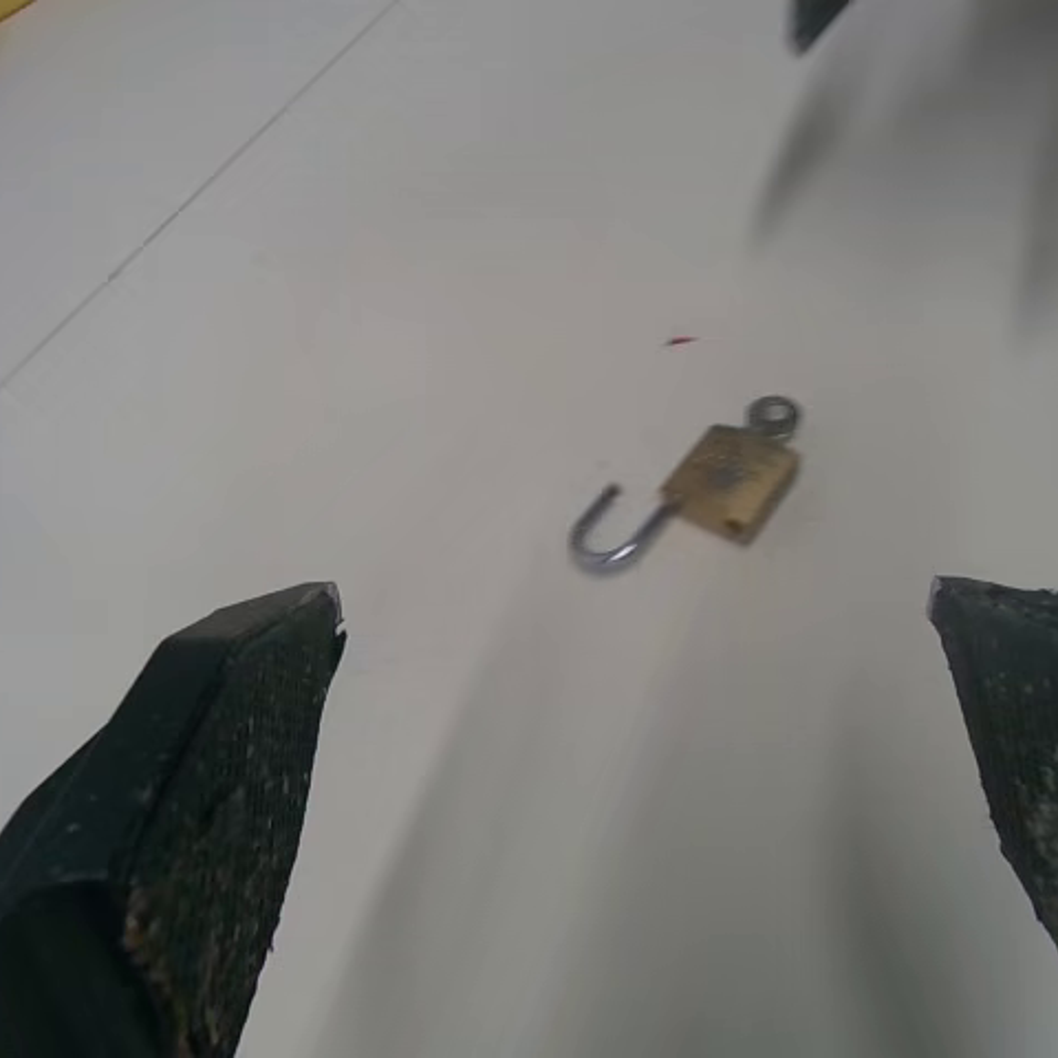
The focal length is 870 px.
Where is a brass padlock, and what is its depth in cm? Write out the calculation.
Pixel: (735, 474)
Edge pixels: (586, 568), (790, 449)
Span in the image = √((790 − 586)² + (568 − 449)²) = 236 px
Physical span ≈ 5.2 cm
Depth = focal length × physical span / span in the image = 870 × 5.2 / 236 = 19.2 cm
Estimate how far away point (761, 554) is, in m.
0.180
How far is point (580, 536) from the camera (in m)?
0.195
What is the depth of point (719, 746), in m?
0.159
